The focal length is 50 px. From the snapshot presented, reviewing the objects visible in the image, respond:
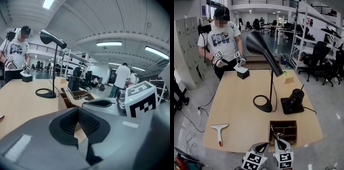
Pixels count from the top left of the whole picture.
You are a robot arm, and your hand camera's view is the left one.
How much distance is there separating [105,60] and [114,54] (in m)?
3.22

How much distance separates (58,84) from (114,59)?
9.54 meters

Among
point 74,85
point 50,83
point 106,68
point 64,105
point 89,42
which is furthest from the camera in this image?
point 106,68

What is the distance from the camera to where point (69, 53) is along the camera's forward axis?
3646 millimetres

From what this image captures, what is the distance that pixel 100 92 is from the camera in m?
6.19

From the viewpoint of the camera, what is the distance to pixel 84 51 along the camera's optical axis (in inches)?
254.39

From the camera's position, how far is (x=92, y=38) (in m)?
3.52

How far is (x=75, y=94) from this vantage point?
0.53 m

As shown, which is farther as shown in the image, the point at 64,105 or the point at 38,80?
the point at 38,80

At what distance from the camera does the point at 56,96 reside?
68.1cm

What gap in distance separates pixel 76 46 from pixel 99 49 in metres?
3.00

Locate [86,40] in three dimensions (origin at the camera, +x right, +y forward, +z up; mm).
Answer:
(270, 3895, 4205)

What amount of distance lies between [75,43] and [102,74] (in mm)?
7056

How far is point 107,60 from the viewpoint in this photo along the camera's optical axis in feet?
29.17

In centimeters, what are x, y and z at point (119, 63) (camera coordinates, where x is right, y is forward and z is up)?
(668.3, 840.0, 408.8)

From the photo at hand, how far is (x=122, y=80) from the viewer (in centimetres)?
260.6
